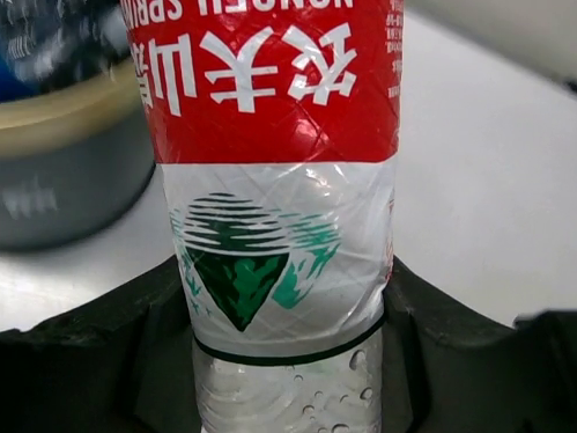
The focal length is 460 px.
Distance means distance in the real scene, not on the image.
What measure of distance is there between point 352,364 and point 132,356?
0.145ft

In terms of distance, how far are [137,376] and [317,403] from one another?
0.125 feet

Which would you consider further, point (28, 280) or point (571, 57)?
point (571, 57)

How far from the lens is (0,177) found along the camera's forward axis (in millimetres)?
241

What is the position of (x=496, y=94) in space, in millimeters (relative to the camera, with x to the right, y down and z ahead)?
(336, -197, 707)

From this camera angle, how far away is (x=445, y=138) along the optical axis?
639 mm

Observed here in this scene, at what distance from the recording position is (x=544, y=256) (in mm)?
652

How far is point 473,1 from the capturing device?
2.216 feet

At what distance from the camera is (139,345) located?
0.082m

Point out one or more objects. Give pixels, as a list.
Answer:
- clear plastic bottle (271, 88)

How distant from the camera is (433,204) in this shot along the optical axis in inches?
23.60

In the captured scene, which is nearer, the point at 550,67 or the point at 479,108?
the point at 479,108

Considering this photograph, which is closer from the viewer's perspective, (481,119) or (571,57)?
(481,119)

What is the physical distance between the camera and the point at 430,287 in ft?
0.317

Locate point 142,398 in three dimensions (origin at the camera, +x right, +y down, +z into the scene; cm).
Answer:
(-2.6, 3.3, 8.5)

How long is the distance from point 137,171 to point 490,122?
54.3cm

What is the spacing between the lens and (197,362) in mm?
108

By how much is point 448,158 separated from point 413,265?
174 millimetres
